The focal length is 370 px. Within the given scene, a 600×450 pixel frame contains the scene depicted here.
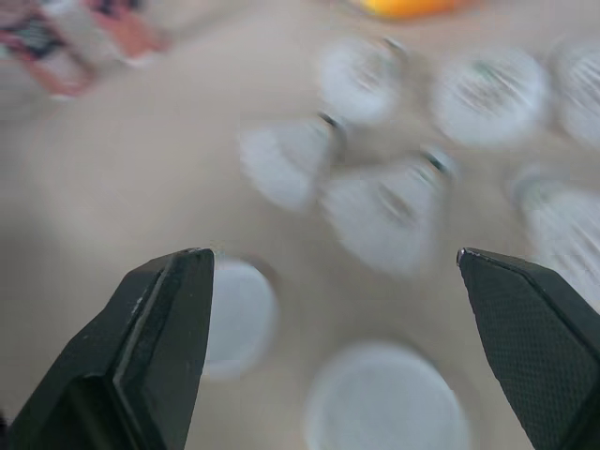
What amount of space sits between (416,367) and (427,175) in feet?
0.357

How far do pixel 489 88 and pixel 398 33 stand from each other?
113 mm

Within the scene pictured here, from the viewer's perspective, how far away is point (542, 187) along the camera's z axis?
185 mm

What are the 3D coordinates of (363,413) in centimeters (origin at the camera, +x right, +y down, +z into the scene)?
(2.5, 7.8, 15.1)

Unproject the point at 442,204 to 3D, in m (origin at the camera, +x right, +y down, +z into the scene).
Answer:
(0.077, -0.011, 0.199)

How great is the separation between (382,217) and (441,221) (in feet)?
0.101

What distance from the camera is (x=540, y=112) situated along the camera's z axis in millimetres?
213

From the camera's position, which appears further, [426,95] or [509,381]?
[426,95]

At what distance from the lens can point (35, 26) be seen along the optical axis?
41.0 cm

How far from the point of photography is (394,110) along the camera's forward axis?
256 millimetres

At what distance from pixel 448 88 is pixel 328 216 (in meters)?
0.125

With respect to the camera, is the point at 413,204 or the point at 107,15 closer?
the point at 413,204

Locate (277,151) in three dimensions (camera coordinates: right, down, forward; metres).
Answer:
(-0.017, -0.054, 0.267)

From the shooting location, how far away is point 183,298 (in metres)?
0.073

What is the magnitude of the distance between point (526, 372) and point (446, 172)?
0.155 meters

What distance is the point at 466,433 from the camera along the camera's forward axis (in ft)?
0.441

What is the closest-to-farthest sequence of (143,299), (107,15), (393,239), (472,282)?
1. (143,299)
2. (472,282)
3. (393,239)
4. (107,15)

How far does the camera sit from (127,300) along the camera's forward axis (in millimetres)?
66

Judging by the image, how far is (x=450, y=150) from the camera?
219mm

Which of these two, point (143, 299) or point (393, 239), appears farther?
point (393, 239)

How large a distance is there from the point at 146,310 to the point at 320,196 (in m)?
0.175

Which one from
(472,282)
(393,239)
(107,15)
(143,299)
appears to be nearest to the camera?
(143,299)

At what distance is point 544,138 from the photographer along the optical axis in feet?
0.662
